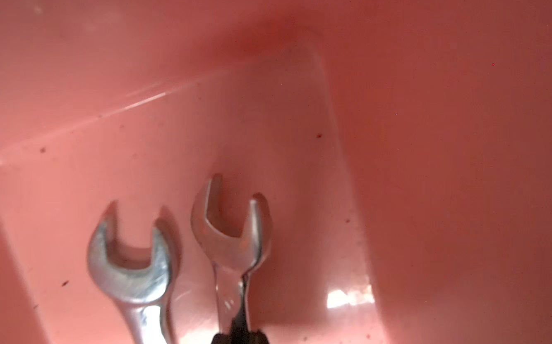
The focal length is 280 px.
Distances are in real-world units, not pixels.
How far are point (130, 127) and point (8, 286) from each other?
7.5 centimetres

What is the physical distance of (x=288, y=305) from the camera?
0.339 feet

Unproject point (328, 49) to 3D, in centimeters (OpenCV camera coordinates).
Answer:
(1.6, -3.7, 9.8)

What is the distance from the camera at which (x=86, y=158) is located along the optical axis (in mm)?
90

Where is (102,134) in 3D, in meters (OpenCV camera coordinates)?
(-0.061, -0.012, 0.090)

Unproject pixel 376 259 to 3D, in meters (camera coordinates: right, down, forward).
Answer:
(0.035, 0.030, 0.106)

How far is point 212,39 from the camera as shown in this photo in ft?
0.304

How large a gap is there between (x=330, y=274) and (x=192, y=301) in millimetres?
53

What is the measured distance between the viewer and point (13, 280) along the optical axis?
0.091 m

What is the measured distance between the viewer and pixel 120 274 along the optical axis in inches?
3.66

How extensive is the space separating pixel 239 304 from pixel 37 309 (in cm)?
8.2

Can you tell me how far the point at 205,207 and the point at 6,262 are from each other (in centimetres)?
8.2

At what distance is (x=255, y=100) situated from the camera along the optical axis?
3.88 inches

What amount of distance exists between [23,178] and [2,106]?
24mm

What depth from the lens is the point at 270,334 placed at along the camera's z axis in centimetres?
10.4

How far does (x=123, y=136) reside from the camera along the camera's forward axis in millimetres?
91

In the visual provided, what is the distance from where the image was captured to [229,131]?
3.73 inches

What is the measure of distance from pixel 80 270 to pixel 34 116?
0.055 m
